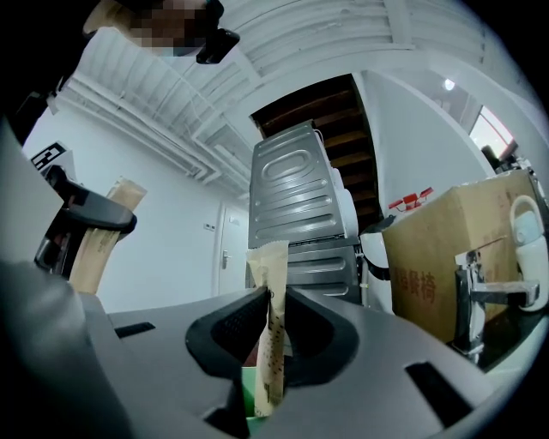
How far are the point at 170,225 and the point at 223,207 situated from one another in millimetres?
1067

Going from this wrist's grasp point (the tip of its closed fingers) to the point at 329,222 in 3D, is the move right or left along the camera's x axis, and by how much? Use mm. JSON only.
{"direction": "right", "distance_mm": 234}

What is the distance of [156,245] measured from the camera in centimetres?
130.3

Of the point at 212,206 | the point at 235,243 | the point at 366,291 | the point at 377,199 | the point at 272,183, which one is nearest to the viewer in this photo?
the point at 366,291

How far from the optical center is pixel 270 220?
0.643m

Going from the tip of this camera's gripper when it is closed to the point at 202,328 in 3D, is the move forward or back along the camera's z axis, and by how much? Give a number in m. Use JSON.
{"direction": "back", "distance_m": 0.055}

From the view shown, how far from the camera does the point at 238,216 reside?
2724mm

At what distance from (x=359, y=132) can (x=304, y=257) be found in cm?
172.6

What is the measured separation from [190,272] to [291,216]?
179.5cm

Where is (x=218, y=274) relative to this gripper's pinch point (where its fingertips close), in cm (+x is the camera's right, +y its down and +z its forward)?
(-92.3, 82.7, 187.2)

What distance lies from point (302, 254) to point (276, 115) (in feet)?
5.445

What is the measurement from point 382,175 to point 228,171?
237.6 cm

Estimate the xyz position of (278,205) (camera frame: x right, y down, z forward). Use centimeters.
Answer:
(2.2, -8.6, 64.8)

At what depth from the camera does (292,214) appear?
1.943ft

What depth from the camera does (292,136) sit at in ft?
2.499

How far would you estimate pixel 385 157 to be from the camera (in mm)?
1239

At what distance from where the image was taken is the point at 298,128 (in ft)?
2.495

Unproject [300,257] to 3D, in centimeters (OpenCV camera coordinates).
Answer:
(11.0, 14.5, 51.4)

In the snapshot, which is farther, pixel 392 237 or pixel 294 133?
pixel 294 133

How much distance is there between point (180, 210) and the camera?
1683 mm

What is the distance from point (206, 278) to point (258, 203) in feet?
5.718

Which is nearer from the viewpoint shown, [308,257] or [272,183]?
[308,257]

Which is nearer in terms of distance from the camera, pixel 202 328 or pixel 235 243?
pixel 202 328

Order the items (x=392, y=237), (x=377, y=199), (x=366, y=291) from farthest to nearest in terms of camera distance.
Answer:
1. (x=377, y=199)
2. (x=392, y=237)
3. (x=366, y=291)

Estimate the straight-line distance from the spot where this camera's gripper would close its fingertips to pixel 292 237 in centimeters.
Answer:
46.1

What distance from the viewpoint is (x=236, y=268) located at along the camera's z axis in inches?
92.17

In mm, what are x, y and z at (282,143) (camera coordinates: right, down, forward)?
(58, -525, 782)
